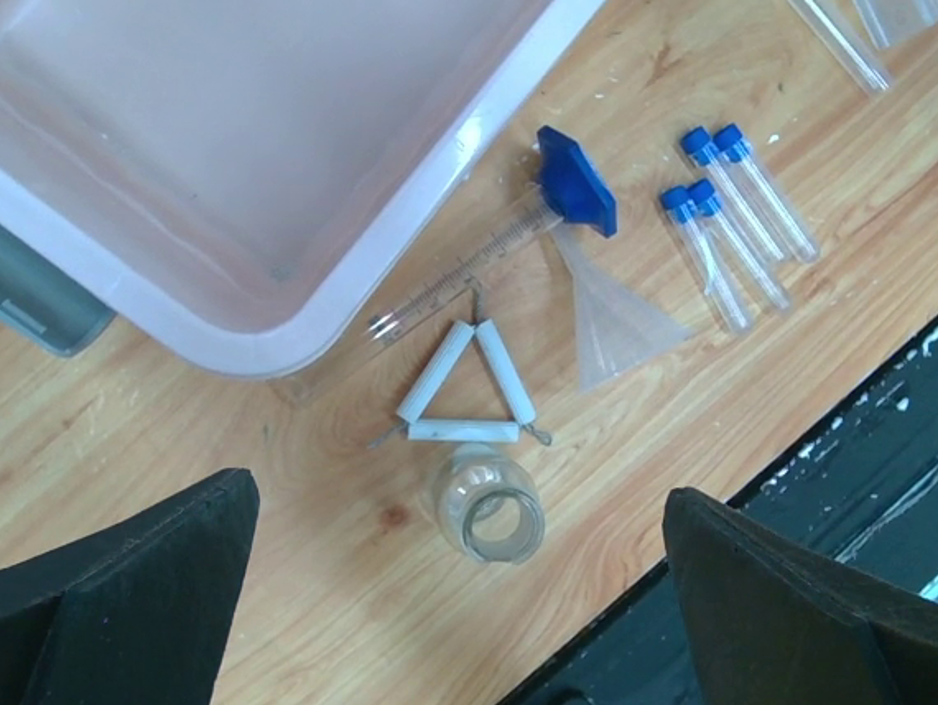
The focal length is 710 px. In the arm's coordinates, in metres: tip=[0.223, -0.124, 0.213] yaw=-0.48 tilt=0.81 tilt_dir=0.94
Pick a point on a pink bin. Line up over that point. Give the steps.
Pink bin: at (399, 221)
Spot straight below the gripper: (399, 409)
Gap right in the picture ≈ -0.009 m
Gap up in the picture ≈ 0.064 m
Picture right, in the arm's axes = (cos(yaw), sin(yaw)) = (cos(-0.48), sin(-0.48)) = (0.887, -0.462)
Picture up, in the arm's axes = (-sin(yaw), cos(yaw)) = (0.462, 0.887)
Move = gap right × picture right + gap up × picture up = -0.009 × (0.887, -0.462) + 0.064 × (0.462, 0.887) = (0.022, 0.061) m
Goal = tip + move = (0.223, -0.124) + (0.022, 0.061) = (0.245, -0.063) m
Distance to move = √(0.022² + 0.061²) = 0.065 m
Lined up already (within 0.02 m)? 0.065 ≥ 0.02, so no
